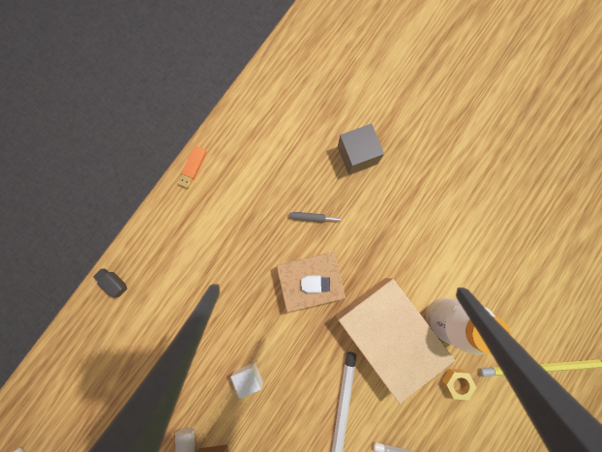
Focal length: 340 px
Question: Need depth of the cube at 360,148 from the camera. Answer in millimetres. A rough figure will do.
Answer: about 352 millimetres

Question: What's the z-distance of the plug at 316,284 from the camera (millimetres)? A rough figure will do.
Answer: about 340 millimetres

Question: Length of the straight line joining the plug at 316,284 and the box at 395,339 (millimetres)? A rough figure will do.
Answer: about 92 millimetres

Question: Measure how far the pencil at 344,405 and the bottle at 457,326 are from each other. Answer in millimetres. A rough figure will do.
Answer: about 141 millimetres

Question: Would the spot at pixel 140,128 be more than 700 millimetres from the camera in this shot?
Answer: yes

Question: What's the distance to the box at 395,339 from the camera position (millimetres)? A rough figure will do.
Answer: about 328 millimetres

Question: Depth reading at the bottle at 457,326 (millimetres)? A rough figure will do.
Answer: about 293 millimetres

